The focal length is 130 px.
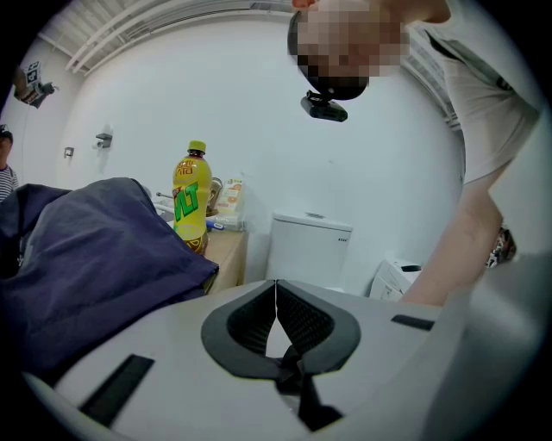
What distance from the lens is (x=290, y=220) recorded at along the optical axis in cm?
48.0

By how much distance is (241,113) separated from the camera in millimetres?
602

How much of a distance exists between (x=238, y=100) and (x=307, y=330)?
961mm

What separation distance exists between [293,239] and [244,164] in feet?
1.504

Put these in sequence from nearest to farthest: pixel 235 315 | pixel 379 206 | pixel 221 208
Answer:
pixel 235 315, pixel 221 208, pixel 379 206

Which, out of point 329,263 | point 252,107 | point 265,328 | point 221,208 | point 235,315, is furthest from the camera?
point 252,107

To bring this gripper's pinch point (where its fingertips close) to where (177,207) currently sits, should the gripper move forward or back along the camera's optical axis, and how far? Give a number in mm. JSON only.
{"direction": "forward", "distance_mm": 64}

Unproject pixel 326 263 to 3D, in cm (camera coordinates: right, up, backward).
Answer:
(21.4, -19.3, -52.0)

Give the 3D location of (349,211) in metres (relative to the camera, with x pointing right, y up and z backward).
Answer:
(0.431, 0.045, -0.705)

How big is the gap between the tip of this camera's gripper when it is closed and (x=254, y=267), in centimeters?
64.5

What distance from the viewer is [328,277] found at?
53.4cm

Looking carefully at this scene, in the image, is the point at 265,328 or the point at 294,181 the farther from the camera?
the point at 294,181

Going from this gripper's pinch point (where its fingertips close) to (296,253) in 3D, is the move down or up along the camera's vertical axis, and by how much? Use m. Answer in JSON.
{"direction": "down", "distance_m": 0.084}

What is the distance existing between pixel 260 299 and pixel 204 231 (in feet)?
0.561

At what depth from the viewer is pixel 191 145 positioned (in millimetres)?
176

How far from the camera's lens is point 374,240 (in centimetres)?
74.0

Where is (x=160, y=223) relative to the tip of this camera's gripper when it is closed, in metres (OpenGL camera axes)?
(-0.143, 0.048, -0.013)

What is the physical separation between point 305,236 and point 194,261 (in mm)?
422

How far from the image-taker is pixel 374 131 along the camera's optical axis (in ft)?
2.167

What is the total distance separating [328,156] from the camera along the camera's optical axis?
662 mm

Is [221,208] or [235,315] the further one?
[221,208]

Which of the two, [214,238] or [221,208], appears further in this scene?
[221,208]

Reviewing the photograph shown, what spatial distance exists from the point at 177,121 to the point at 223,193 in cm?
63.7

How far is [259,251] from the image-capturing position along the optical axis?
0.692 meters

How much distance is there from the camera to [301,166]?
2.162 feet

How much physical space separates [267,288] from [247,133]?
29.64 inches

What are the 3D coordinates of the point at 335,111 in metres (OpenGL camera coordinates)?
(0.102, 0.185, -0.173)
